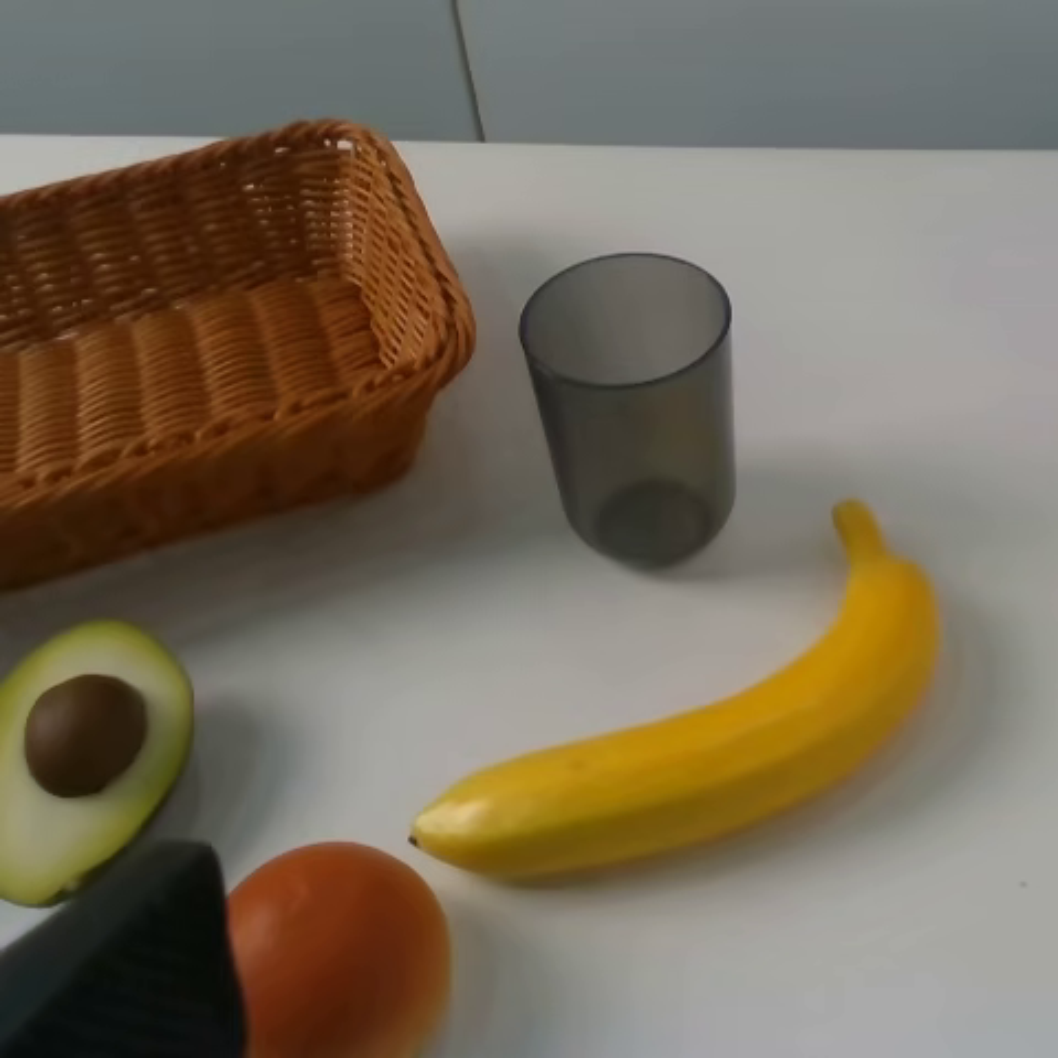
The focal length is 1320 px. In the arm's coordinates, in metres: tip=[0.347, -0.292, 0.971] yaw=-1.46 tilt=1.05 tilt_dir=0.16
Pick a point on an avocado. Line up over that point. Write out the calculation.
Avocado: pixel (82, 750)
Where the gripper would land: below the image
Error right in the image ≈ -0.210 m
Error up in the image ≈ 0.148 m
Image right, in the arm's axes = (cos(yaw), sin(yaw)) = (cos(-1.46), sin(-1.46)) = (0.111, -0.994)
Image up, in the arm's axes = (-sin(yaw), cos(yaw)) = (0.994, 0.111)
Move = error right × image right + error up × image up = -0.210 × (0.111, -0.994) + 0.148 × (0.994, 0.111) = (0.124, 0.225) m
Goal = tip + move = (0.347, -0.292) + (0.124, 0.225) = (0.471, -0.067) m
Distance to move = √(0.124² + 0.225²) = 0.257 m
Already lined up (within 0.02 m)? 0.257 ≥ 0.02, so no
